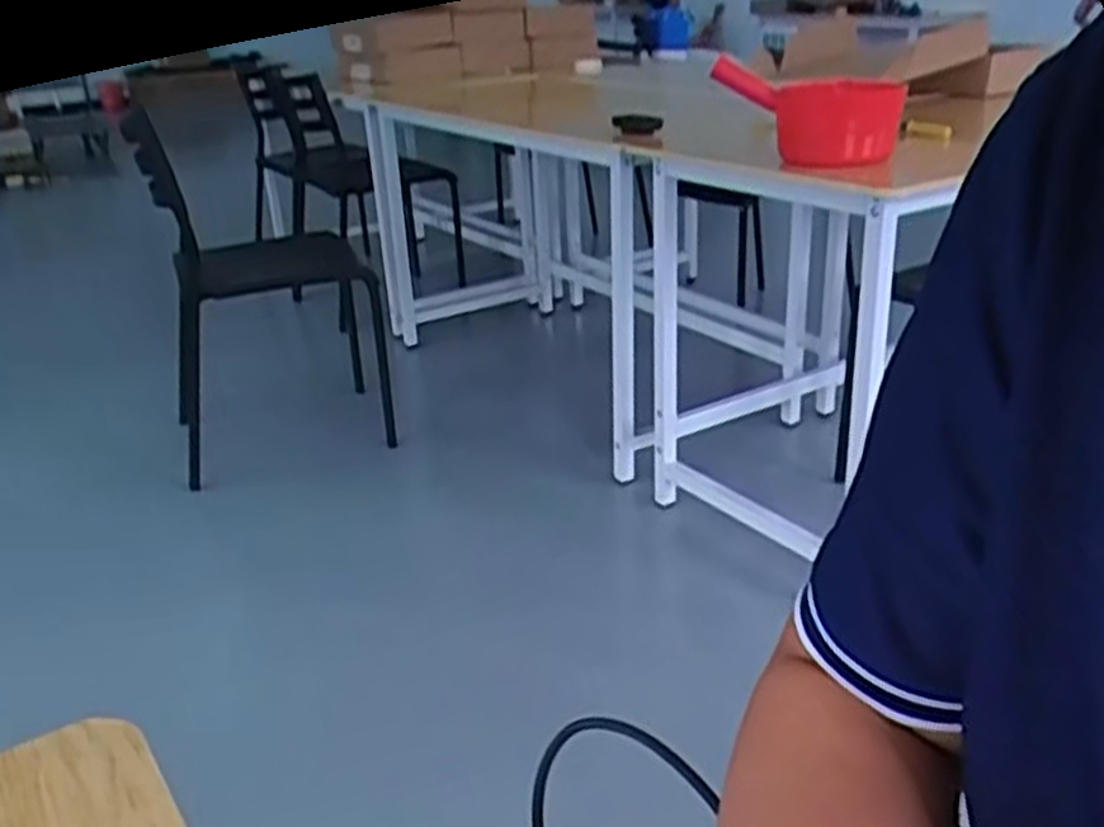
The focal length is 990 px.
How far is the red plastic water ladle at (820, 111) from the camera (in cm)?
148.4
